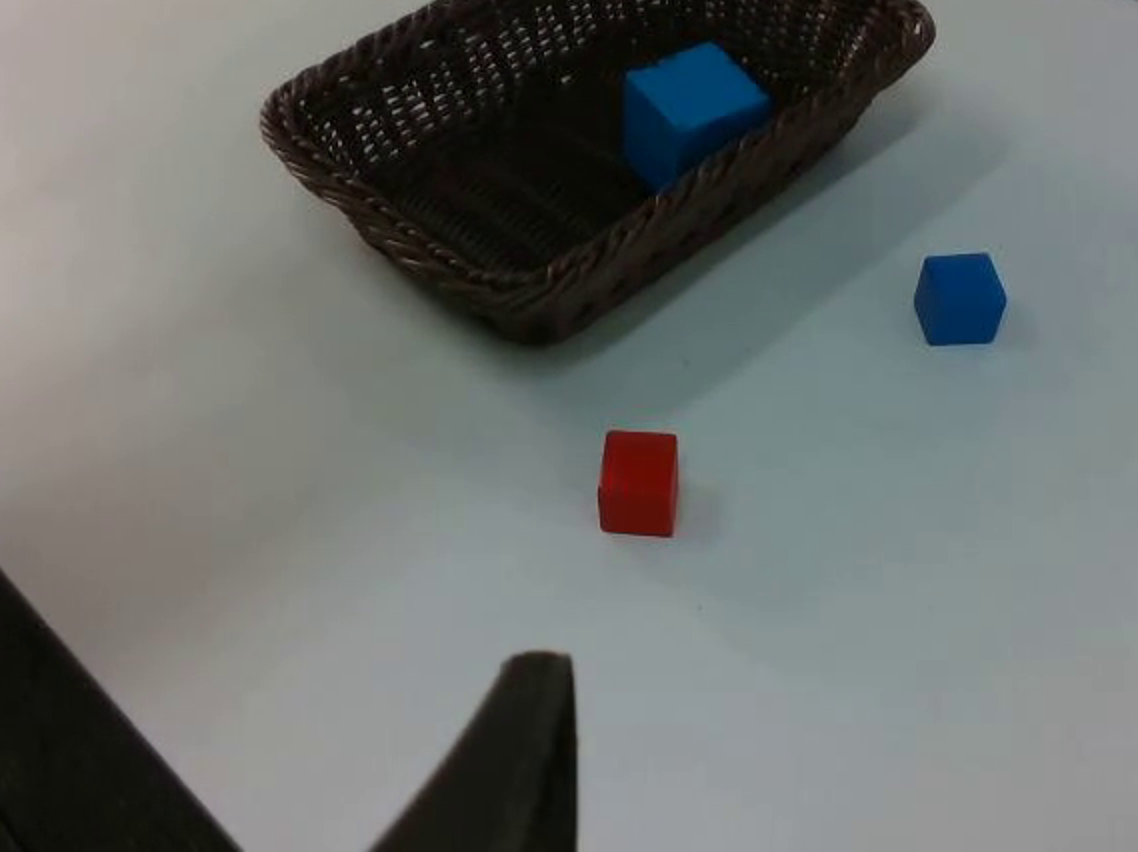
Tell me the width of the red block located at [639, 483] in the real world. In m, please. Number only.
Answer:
0.030
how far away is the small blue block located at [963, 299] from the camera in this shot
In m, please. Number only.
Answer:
0.528
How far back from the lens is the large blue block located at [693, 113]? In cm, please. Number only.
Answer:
55.5
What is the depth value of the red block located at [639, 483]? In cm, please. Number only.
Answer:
46.1
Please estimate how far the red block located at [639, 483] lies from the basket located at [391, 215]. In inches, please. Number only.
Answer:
6.2
